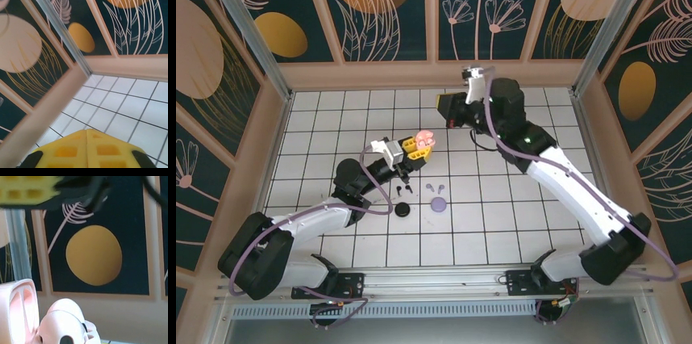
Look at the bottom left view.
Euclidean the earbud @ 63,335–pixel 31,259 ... 82 cm.
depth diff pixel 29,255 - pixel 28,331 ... 79 cm.
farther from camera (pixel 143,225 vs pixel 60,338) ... Pixel 143,225.
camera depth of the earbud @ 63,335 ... 6 cm.
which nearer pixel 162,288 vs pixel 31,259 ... Pixel 162,288.
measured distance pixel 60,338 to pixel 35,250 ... 80 cm.
